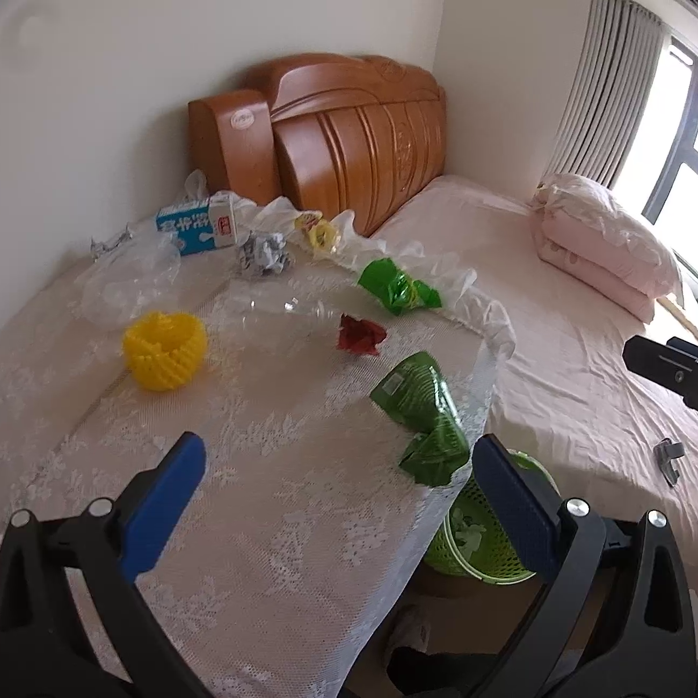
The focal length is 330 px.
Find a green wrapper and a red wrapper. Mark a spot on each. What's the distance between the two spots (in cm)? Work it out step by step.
Green wrapper: at (422, 414), depth ≈ 25.6 cm
Red wrapper: at (361, 334), depth ≈ 31.1 cm
Difference in the image plane ≈ 8.0 cm
Depth difference = 31.1 − 25.6 = 5.5 cm
Distance = √(difference in the image plane² + depth difference²) = √(8.0² + 5.5²) = 9.7 cm
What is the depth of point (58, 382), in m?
0.265
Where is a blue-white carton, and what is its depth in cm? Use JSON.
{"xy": [194, 226], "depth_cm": 38.5}
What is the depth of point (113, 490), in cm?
21.1
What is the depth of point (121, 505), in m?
0.068
